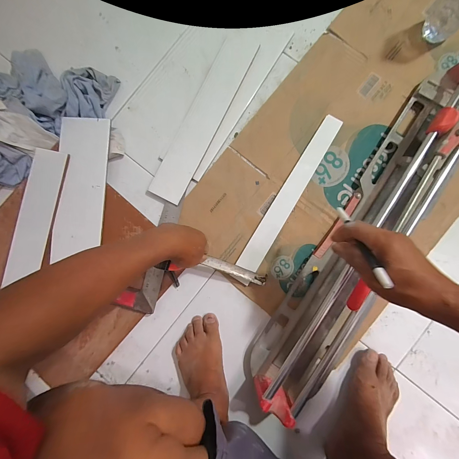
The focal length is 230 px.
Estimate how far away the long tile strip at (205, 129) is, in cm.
51.3
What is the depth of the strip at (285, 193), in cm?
48.9
